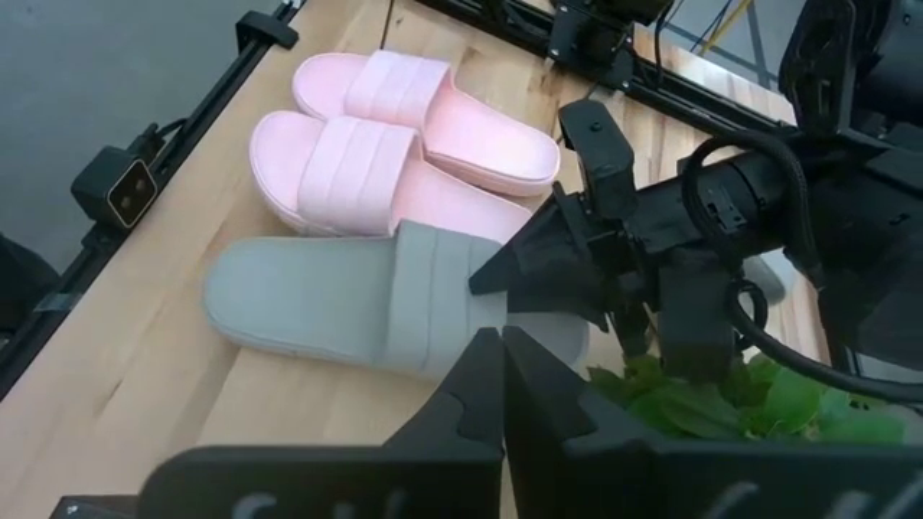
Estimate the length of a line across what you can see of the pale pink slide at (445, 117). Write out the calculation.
True size ≈ 24.8 cm
Endpoints: (309, 59), (558, 166)
Size in the image = sqrt((558 - 309)^2 + (166 - 59)^2) = 271 px
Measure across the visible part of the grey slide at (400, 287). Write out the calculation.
True size ≈ 10.1 cm
Endpoints: (387, 368), (411, 223)
Size in the image = sqrt((411 - 387)^2 + (368 - 223)^2) = 147 px
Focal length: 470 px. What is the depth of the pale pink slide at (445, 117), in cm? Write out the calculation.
Depth = focal length * true size / size in the image = 470 * 24.8 / 271 = 43.0 cm
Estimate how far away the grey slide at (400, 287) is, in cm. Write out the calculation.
Depth = focal length * true size / size in the image = 470 * 10.1 / 147 = 32.3 cm
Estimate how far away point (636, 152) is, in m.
0.615
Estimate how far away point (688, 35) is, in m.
2.754
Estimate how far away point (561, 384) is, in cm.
7.5
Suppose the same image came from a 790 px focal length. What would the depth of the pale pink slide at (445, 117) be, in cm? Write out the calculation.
Depth = focal length * true size / size in the image = 790 * 24.8 / 271 = 72.3 cm
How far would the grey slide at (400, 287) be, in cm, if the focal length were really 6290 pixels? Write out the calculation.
Depth = focal length * true size / size in the image = 6290 * 10.1 / 147 = 432.2 cm
